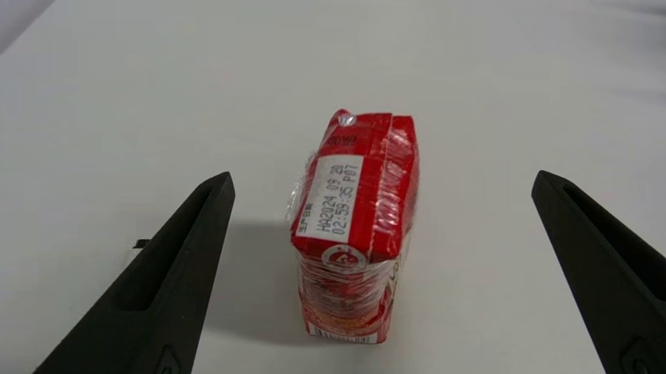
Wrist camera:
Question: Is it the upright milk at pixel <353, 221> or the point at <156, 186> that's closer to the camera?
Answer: The upright milk at pixel <353, 221>

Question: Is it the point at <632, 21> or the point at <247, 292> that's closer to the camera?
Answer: The point at <247, 292>

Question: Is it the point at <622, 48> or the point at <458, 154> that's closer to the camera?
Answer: The point at <458, 154>

